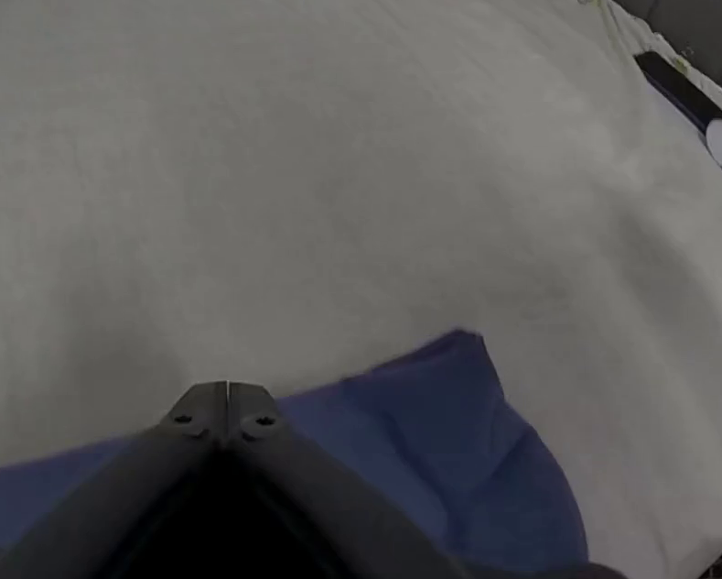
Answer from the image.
How far away from the viewer does point (360, 94) sit? Use metres. Leave out the unit. -> 0.403
whether point (420, 114) is farther from the viewer than point (630, 162) -> No
Which is the more distant of point (651, 334) and point (188, 202)? -> point (651, 334)
Can you tell how far point (636, 446) is from the camera? Use metres. Leave out the unit. -> 0.287
Distance from camera to point (566, 225): does it exceed 0.2 meters? -> Yes
dist point (636, 446) to point (420, 114)? Use metres. Leave out the unit. -> 0.293
